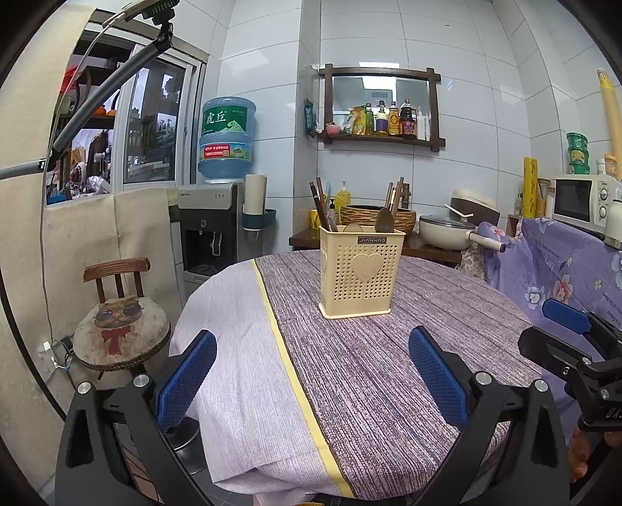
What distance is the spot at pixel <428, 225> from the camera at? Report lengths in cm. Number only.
94.7

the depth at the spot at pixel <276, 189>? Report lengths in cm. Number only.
111.4

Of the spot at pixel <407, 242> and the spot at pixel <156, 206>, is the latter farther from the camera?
No

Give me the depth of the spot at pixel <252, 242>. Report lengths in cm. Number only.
109.8

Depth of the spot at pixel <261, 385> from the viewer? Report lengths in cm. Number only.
25.2

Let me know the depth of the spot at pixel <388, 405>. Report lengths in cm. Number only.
22.2

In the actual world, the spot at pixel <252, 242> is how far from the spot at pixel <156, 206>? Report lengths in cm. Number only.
48.7

